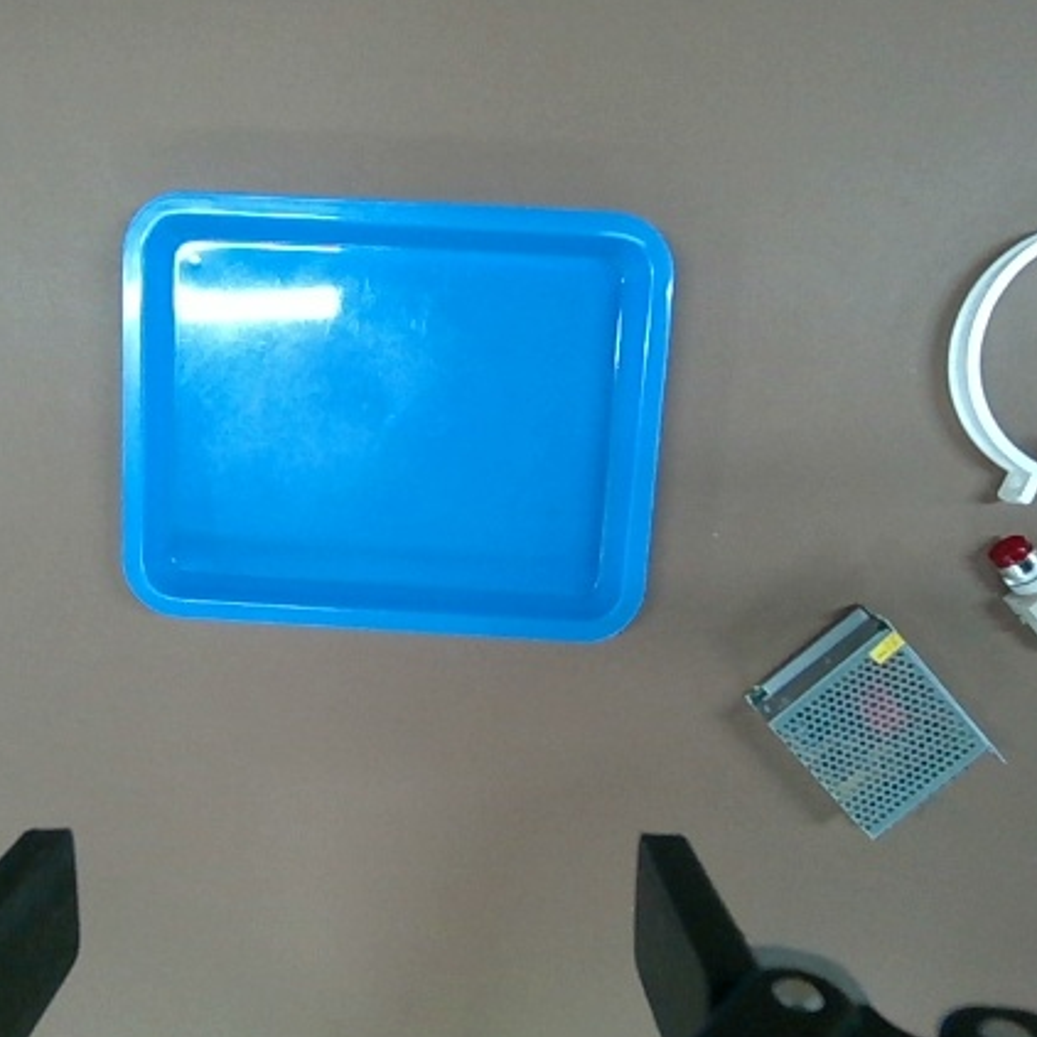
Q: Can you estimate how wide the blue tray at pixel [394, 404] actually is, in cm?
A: Approximately 33.4 cm
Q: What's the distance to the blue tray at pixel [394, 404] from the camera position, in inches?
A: Approximately 24.3 in
